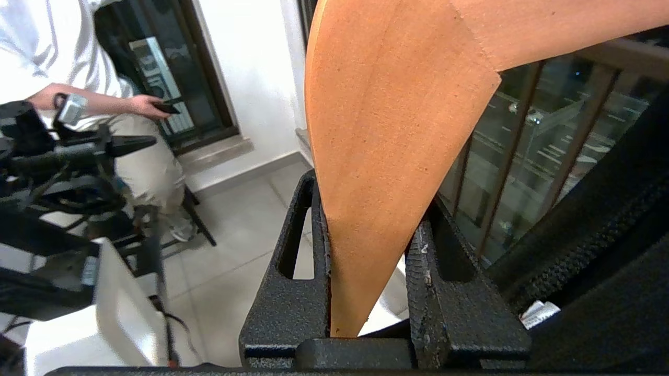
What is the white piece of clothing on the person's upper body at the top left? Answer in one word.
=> Shirt
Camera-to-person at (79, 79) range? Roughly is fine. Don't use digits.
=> One hundred twenty-three centimetres.
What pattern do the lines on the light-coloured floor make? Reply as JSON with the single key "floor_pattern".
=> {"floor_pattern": "tiles"}
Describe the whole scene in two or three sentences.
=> A black gripper holds a flat, angled, orange-tan piece that looks like wood. Behind it on the left, a person in a white top and beige trousers sits near a white wall, with dark equipment in front of them. On the right are brown railings and some black fabric.
